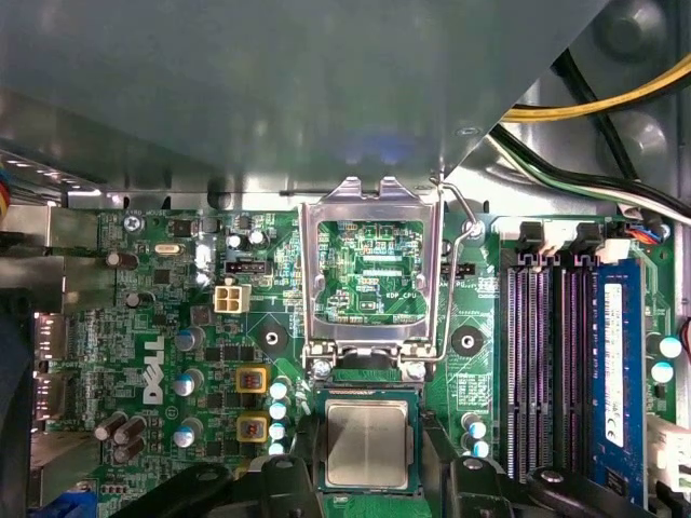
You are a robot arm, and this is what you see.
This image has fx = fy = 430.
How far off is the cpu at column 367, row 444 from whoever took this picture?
154 mm
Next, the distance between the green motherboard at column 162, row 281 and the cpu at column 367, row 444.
100 mm
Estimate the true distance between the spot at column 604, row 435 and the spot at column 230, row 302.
140 mm
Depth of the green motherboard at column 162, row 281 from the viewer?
167 mm
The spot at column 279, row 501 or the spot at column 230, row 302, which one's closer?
The spot at column 279, row 501
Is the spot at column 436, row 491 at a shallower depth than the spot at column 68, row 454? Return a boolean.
True
